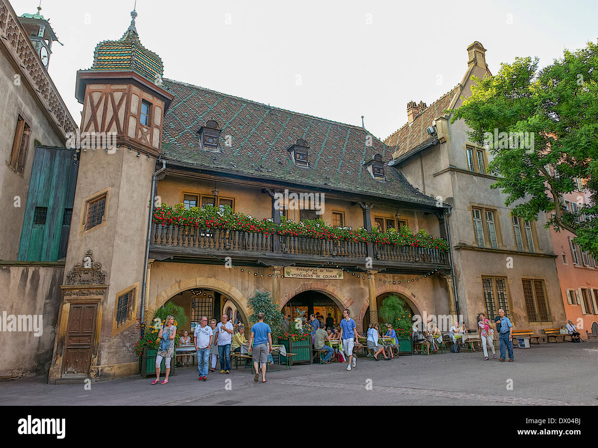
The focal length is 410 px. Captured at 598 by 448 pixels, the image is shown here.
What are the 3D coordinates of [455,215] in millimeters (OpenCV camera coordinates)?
(7491, -394, 19793)

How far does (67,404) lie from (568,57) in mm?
19799

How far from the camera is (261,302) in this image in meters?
13.8

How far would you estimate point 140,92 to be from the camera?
1381cm

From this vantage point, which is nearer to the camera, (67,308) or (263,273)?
(67,308)

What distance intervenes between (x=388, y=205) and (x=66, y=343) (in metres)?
13.9

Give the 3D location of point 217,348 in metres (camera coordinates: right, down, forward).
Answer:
(-2.31, 3.55, 11.76)

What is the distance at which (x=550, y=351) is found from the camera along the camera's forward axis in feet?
51.9

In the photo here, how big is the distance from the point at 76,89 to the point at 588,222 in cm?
2000

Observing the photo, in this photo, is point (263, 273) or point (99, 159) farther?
point (263, 273)

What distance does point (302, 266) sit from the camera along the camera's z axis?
54.2ft

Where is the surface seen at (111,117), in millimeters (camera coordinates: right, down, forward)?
(-5962, -3399, 13152)

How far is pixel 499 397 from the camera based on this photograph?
6783mm

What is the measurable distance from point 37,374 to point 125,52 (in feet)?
34.0

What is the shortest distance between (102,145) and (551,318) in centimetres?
2211

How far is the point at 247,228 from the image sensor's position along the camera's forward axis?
1480cm

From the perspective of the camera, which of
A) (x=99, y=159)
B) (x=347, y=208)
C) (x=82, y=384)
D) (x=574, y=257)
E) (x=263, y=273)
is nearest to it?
(x=82, y=384)

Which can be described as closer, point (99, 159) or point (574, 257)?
point (99, 159)

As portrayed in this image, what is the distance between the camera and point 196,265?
1485cm

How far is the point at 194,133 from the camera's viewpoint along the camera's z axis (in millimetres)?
17190

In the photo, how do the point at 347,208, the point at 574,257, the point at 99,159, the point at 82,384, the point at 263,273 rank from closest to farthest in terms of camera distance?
1. the point at 82,384
2. the point at 99,159
3. the point at 263,273
4. the point at 347,208
5. the point at 574,257

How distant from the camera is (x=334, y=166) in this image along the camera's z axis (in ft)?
65.0

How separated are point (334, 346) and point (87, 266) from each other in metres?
8.21
